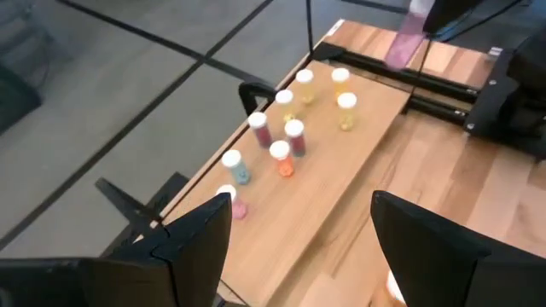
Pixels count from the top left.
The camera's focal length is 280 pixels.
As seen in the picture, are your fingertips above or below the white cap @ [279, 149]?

In the picture, the fingertips are below the white cap @ [279, 149].

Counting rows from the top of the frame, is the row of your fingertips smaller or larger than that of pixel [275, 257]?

The row number is smaller for the fingertips.

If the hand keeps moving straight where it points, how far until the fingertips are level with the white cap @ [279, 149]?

Counting only the direction the gripper points, the white cap @ [279, 149] is ahead of the jaw tips by 10.0 inches.

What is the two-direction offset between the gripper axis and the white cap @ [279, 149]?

Aligning the claw with the white cap @ [279, 149] in the end effector's frame takes 0.2 inches to the left and 2.4 inches down.

